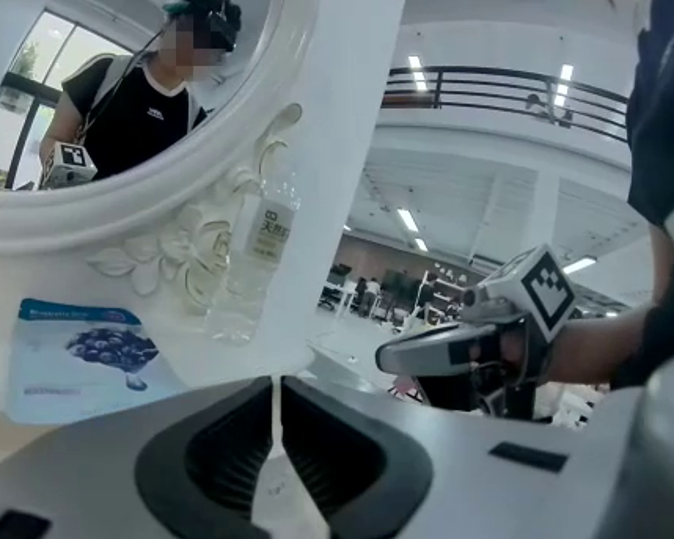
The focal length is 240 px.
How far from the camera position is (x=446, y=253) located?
4.942 metres

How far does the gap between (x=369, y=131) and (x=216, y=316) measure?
2.067 feet

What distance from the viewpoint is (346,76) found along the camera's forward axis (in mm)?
444

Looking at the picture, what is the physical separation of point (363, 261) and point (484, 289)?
5076 millimetres

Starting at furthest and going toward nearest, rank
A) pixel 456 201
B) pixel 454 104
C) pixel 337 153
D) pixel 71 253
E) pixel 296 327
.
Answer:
pixel 456 201, pixel 454 104, pixel 296 327, pixel 337 153, pixel 71 253

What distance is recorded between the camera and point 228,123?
217mm

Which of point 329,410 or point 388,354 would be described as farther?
point 388,354

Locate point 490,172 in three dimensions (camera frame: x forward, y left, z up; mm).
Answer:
(2258, -1624, 966)

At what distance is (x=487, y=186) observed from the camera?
8.593 feet

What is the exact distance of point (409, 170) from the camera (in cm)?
298.6

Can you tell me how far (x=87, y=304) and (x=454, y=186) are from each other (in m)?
3.528

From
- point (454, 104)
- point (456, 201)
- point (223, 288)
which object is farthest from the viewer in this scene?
point (456, 201)

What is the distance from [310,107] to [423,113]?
244.7 cm

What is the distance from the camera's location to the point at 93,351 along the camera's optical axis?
111mm

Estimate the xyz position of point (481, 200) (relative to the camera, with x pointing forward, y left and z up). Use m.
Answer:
(3.047, -1.973, 0.896)

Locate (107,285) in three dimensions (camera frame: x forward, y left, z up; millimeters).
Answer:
(165, 222, -18)

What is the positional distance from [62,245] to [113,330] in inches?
3.46

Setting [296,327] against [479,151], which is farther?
[479,151]

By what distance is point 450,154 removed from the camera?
219.6 cm

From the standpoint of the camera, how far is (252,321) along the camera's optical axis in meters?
0.255

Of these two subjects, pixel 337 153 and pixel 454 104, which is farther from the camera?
pixel 454 104

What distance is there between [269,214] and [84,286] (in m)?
0.201

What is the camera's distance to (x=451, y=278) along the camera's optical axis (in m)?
5.062
